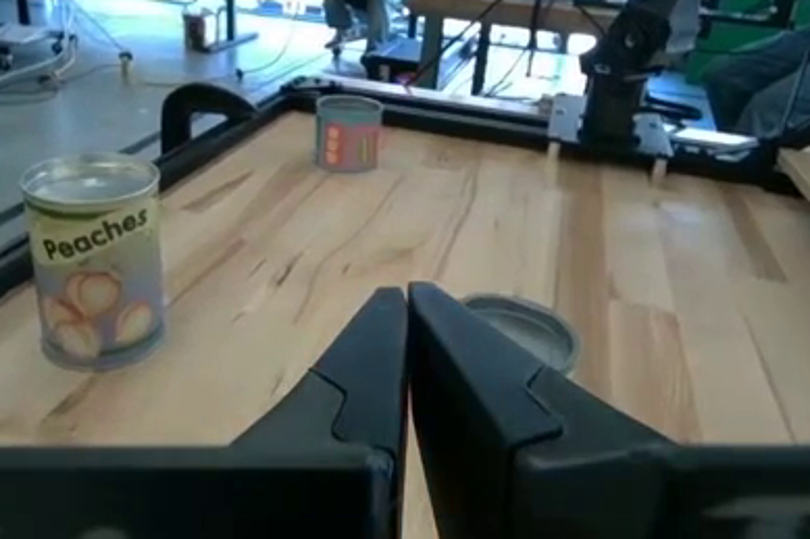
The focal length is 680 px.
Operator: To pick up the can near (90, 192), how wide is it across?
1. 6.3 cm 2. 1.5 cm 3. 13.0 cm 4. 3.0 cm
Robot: 1
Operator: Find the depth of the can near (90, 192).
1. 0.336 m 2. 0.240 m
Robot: 1
